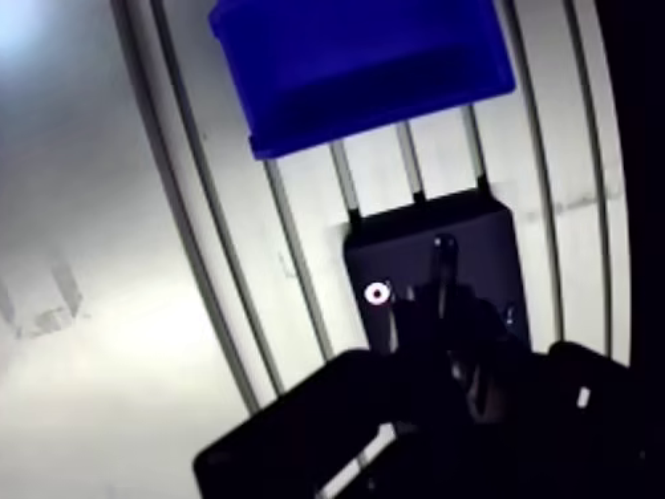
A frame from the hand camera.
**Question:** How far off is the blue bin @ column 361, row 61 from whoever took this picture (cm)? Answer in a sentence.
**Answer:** Along the camera's viewing axis, the blue bin @ column 361, row 61 is 34.2 cm out.

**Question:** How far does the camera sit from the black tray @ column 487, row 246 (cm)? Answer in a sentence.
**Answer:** Relative to the camera, the black tray @ column 487, row 246 sits at a depth of 35.9 cm.

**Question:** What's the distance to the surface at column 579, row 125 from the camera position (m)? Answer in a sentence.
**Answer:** The surface at column 579, row 125 has a depth from the camera of 0.355 m.

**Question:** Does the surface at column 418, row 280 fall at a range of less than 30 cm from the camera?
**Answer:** no

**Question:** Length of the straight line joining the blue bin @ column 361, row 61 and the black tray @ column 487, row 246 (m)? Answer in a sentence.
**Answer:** The distance from the blue bin @ column 361, row 61 to the black tray @ column 487, row 246 is 0.161 m.

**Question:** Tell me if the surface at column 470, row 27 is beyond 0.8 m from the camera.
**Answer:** no

